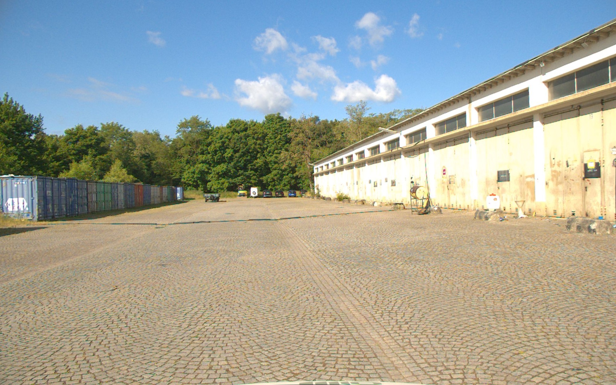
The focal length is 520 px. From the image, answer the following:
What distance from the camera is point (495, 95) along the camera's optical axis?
22.8m

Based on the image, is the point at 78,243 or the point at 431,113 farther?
the point at 431,113

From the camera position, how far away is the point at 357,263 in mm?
10590

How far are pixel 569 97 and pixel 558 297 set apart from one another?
12463 mm

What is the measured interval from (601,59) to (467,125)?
1009 cm

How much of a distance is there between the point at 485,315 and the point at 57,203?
3314cm

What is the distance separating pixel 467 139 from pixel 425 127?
6253 millimetres

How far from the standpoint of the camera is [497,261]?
961 centimetres

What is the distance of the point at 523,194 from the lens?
21037 mm

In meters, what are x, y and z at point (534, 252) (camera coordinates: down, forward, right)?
(1.22, 10.61, 4.54)

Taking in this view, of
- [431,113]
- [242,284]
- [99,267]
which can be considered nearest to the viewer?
[242,284]

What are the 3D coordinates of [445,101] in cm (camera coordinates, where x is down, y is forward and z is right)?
(-450, 2783, 713)

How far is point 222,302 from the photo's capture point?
7.11m

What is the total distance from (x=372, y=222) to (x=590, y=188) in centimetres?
849

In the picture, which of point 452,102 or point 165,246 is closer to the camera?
point 165,246

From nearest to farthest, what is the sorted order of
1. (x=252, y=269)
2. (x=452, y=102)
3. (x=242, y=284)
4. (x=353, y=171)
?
(x=242, y=284) → (x=252, y=269) → (x=452, y=102) → (x=353, y=171)

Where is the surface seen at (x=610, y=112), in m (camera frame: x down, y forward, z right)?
(-2.24, 15.81, 9.08)

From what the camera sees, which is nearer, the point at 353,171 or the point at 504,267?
the point at 504,267

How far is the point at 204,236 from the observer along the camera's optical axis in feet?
60.4

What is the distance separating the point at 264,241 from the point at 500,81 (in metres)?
12.7

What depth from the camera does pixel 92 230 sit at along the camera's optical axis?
941 inches

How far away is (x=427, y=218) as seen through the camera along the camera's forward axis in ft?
74.2

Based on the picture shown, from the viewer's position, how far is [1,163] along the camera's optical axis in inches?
1556
